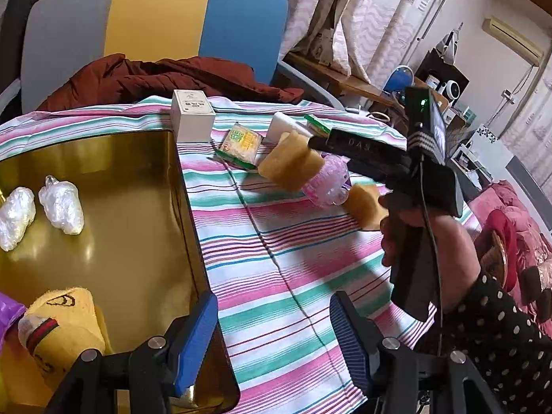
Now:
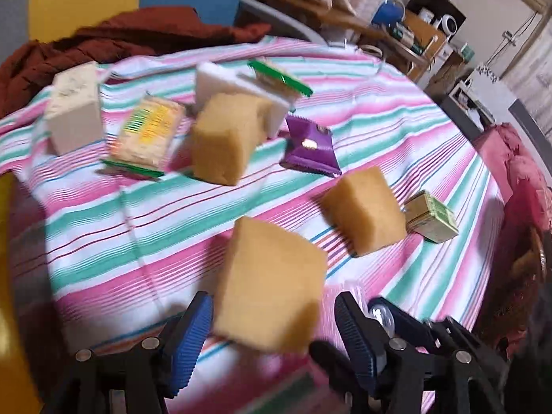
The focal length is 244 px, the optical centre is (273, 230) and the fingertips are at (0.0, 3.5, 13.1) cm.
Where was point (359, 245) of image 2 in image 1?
[364, 223]
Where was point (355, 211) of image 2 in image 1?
[362, 202]
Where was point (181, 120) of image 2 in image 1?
[259, 144]
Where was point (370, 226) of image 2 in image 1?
[373, 210]
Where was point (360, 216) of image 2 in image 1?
[366, 205]
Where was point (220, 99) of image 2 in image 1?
[295, 134]
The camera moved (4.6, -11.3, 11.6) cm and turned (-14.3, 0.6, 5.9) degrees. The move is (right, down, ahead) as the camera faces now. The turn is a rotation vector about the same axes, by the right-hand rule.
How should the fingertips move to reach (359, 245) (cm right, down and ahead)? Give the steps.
Match in image 1: (364, 223)
Lens distortion: small
Without the rotation = (364, 223) rotated by (14.3, -0.6, -5.9) degrees = (361, 151)
Shift in y = 151 - 245 = -94 px
Pixels from centre = 151 - 230 = -79 px
Depth = (focal length * move down - pixels from centre * move ahead) / shift = (244 * (-11.3) - (-79) * 11.6) / (-94) = (-2757.2 - (-916.4)) / (-94) = -1840.8 / (-94) = 19.6 cm
Right of the camera: about 7.2 cm
Down from the camera: about 1.2 cm
From the fingertips = (right, down, depth) - fingertips = (7.2, 1.2, 19.6) - (0.0, 3.5, 13.1) = (7.2, -2.3, 6.5) cm
Between the fingers? no
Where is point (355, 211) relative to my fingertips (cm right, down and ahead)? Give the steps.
Match in image 1: (362, 202)
Lens distortion: small
Without the rotation = (362, 202) rotated by (14.3, -0.6, -5.9) degrees = (358, 128)
Shift in y = 128 - 211 = -83 px
Pixels from centre = 128 - 230 = -102 px
Depth = (focal length * move down - pixels from centre * move ahead) / shift = (244 * (-11.3) - (-102) * 11.6) / (-83) = (-2757.2 - (-1183.2)) / (-83) = -1574 / (-83) = 19.0 cm
Right of the camera: about 6.7 cm
Down from the camera: about -1.5 cm
From the fingertips = (right, down, depth) - fingertips = (6.7, -1.5, 19.0) - (0.0, 3.5, 13.1) = (6.7, -5.0, 5.9) cm
Between the fingers? no
